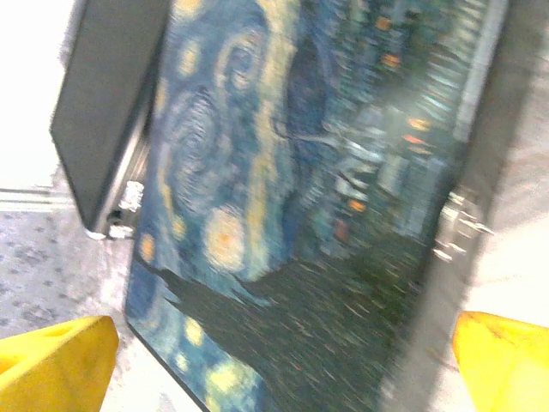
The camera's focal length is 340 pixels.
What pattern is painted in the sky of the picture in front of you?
The sky has swirling brushstrokes with glowing yellow stars.

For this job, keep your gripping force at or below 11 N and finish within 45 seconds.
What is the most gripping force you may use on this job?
You may use at most 11 N of gripping force.

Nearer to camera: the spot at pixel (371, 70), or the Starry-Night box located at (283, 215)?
The spot at pixel (371, 70).

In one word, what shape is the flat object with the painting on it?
Rectangular

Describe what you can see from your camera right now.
A flat case or box with a Starry Night style painting on it fills most of the view, tilted at an angle, with metal clasps near its edges. A dark panel is next to it at the upper left, and a pale surface is visible around them. Two yellow gripper fingers show at the lower left and right edges.

